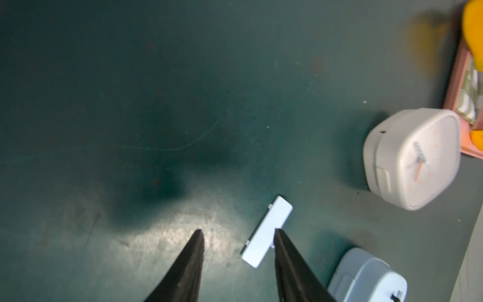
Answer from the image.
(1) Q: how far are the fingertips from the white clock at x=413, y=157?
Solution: Approximately 0.176 meters
